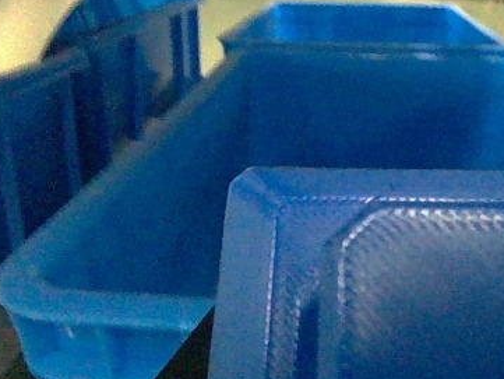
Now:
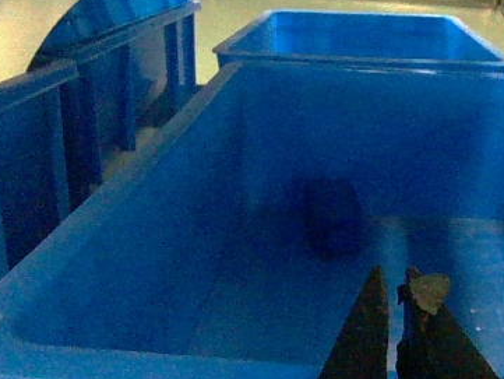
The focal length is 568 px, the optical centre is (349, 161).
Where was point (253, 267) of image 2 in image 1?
hidden
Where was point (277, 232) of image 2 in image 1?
hidden
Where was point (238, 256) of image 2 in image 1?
hidden
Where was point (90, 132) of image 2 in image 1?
[99, 119]
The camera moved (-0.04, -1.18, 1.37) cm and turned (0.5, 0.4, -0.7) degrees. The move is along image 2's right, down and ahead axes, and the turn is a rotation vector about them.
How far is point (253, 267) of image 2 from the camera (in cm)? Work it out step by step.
Match in image 1: hidden, so can't triangulate
Depth ~ 49.5 cm
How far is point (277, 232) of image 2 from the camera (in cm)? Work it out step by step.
Match in image 1: hidden, so can't triangulate
Depth ~ 55.0 cm
